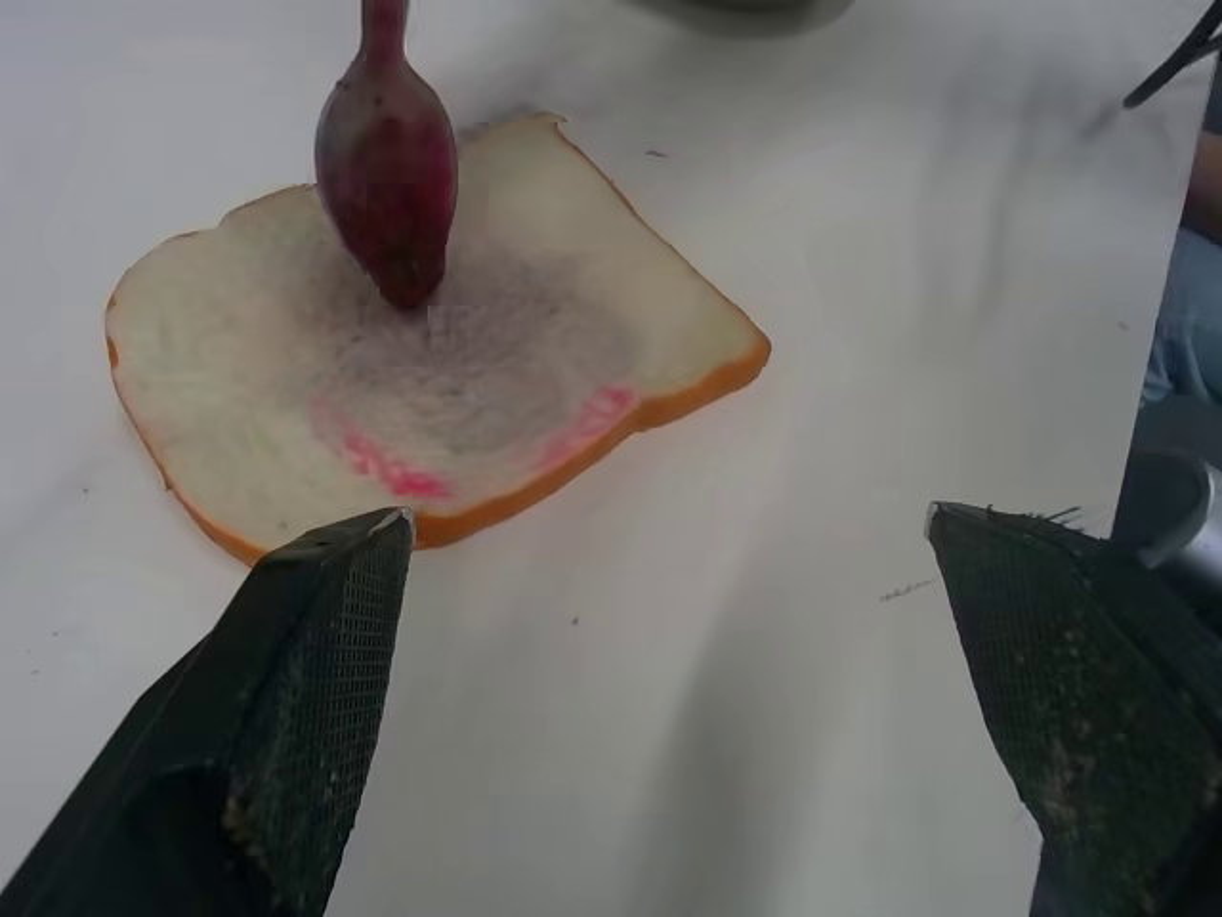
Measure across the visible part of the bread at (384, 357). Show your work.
Real size ≈ 12.9 cm
Opposite edges: (158, 462), (653, 233)
Size in the image = √((653 − 158)² + (462 − 233)²) = 545 px
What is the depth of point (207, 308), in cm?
16.6
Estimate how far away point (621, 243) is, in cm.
19.7
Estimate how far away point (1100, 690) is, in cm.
6.9
